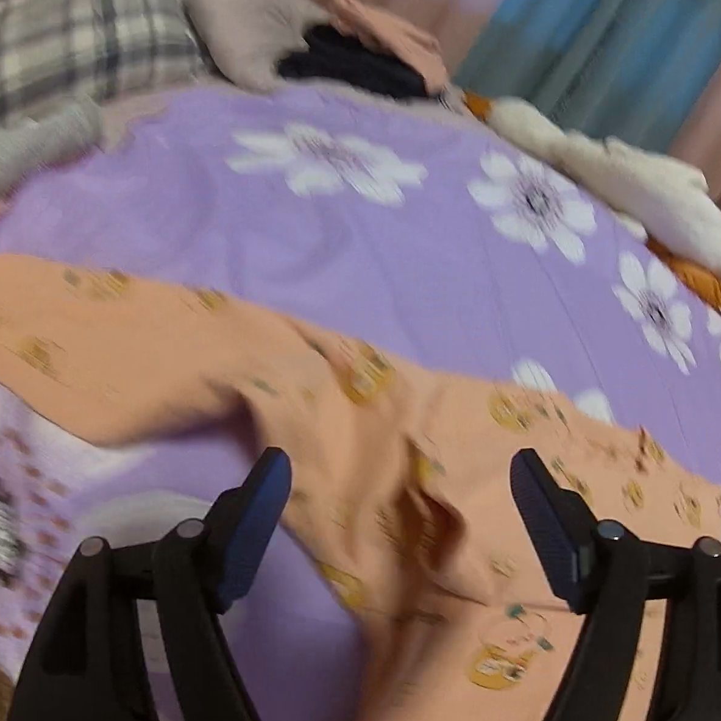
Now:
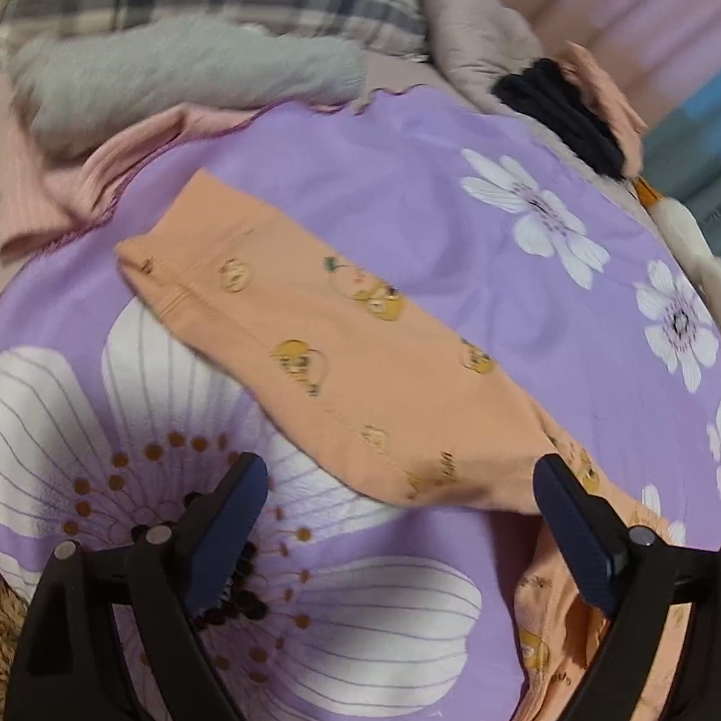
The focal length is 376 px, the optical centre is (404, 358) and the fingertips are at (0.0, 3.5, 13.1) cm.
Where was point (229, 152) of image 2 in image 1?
[0, 234]
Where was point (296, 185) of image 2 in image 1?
[54, 233]
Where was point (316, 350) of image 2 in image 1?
[53, 343]
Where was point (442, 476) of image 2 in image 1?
[165, 407]
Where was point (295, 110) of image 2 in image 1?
[47, 177]
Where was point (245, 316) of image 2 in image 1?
[8, 339]
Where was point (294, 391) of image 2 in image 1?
[40, 379]
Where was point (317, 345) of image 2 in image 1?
[55, 340]
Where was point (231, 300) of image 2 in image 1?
out of view
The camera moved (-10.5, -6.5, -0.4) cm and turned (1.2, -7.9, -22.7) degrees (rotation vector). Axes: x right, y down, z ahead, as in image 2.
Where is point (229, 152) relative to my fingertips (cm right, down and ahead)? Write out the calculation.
In image 1: (0, 234)
Lens distortion: too large to triangulate
Depth ~ 15.9 cm
Right of the camera ~ -9.1 cm
Down from the camera ~ -10.8 cm
From the fingertips = (right, down, depth) - fingertips = (-9.1, -10.8, 15.9) - (0.0, 3.5, 13.1) = (-9.1, -14.3, 2.8) cm
Between the fingers? no
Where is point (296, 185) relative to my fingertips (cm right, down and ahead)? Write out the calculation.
In image 1: (54, 233)
Lens distortion: too large to triangulate
Depth ~ 19.4 cm
Right of the camera ~ -6.2 cm
Down from the camera ~ -10.0 cm
From the fingertips = (right, down, depth) - fingertips = (-6.2, -10.0, 19.4) - (0.0, 3.5, 13.1) = (-6.2, -13.5, 6.3) cm
Between the fingers? no
